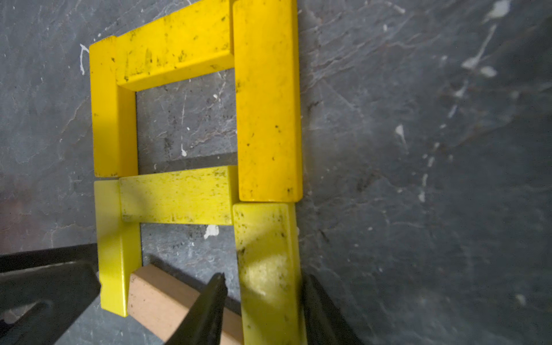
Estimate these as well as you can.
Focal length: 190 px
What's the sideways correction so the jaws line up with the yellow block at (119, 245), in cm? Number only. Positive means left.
10.0

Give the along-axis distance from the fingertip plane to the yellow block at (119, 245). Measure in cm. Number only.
3.3

